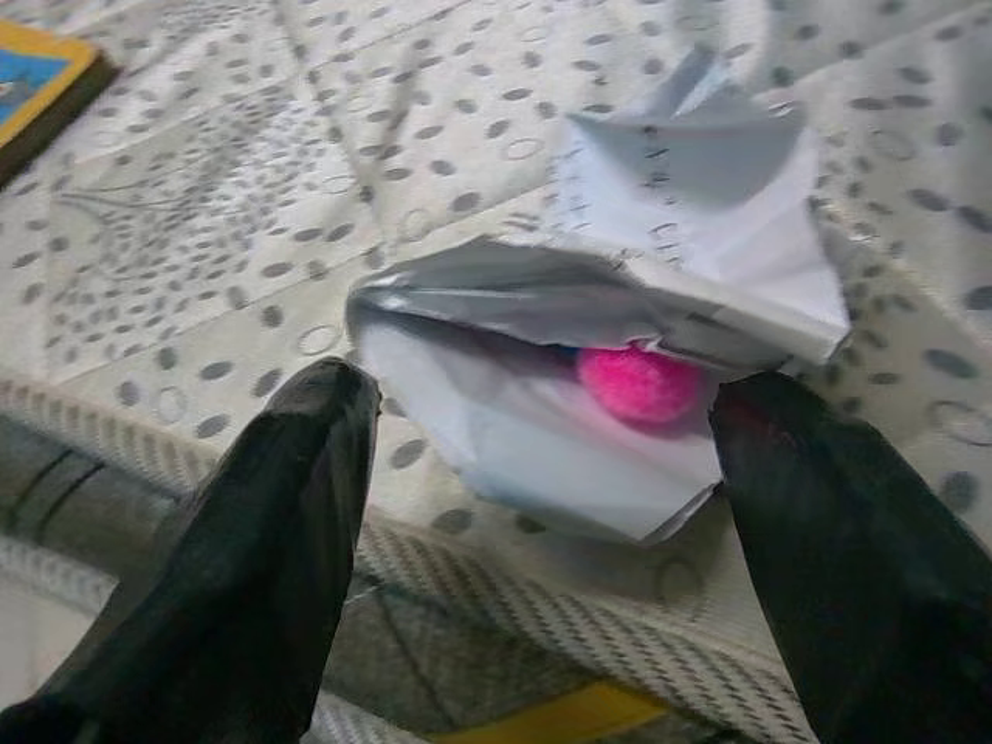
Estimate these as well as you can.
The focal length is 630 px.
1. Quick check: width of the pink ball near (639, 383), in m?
0.012 metres
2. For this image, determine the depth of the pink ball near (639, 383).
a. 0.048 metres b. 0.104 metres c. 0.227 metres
b. 0.104 metres
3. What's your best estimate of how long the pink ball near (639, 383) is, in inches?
0.8 inches
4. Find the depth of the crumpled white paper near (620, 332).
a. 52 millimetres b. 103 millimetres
b. 103 millimetres
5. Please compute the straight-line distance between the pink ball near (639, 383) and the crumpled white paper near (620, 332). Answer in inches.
0.4 inches
